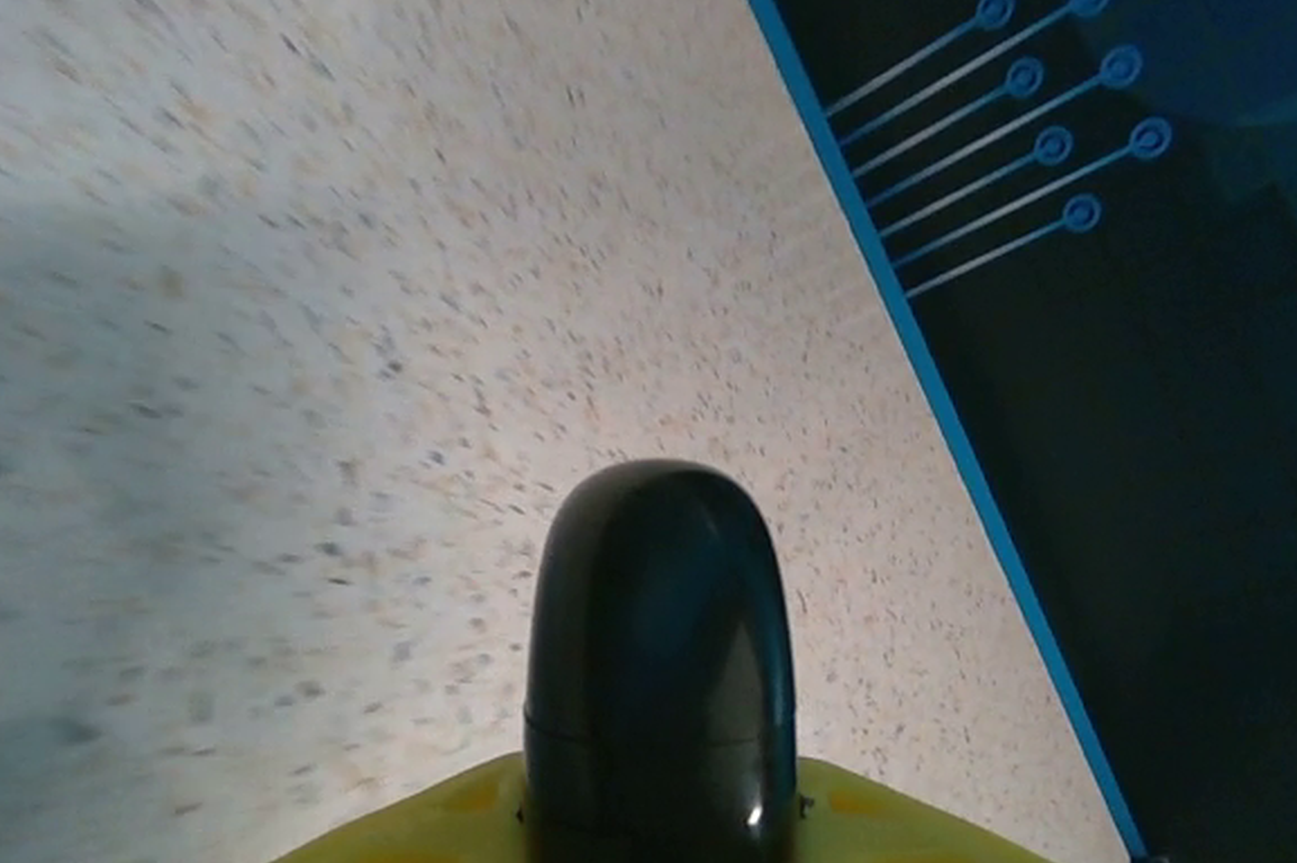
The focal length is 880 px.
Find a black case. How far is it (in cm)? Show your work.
Position in the image: (657, 718)
Edge pixels: (524, 743), (794, 743)
Apparent size = 794 - 524 = 270 px
Actual size ~ 2.0 cm
Depth = focal length * actual size / apparent size = 880 * 2.0 / 270 = 6.5 cm
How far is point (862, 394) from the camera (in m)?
0.370
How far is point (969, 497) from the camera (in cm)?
43.9
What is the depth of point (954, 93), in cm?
45.2
